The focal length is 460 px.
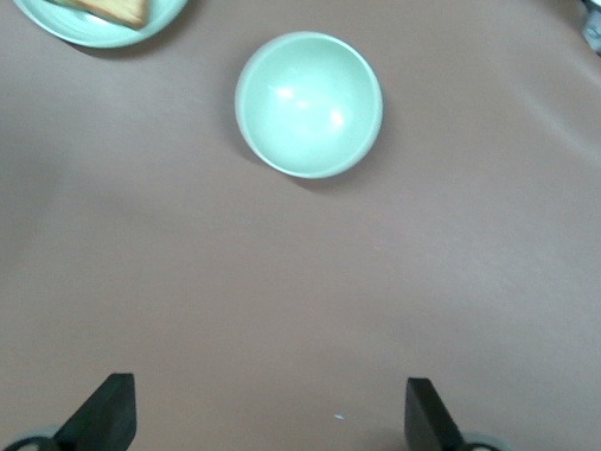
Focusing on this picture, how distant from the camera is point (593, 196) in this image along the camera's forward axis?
0.500m

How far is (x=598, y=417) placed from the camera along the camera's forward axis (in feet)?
1.695

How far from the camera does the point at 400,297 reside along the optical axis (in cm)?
50.3

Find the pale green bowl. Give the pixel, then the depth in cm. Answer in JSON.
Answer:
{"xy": [308, 105], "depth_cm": 48.2}

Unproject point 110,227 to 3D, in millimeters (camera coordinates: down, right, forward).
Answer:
(2, -204, 492)

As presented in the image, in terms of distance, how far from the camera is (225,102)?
0.487 meters

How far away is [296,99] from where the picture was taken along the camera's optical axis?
48.1 centimetres

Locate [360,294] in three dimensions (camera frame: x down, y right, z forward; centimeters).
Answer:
(7.6, 6.6, 50.2)

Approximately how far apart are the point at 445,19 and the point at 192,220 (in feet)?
1.124

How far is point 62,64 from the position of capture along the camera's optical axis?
1.577 ft

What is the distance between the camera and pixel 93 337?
1.636ft

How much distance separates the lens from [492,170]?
49.6 centimetres

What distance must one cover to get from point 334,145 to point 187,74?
0.173 meters

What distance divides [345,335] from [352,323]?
15 mm

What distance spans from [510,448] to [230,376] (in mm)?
328
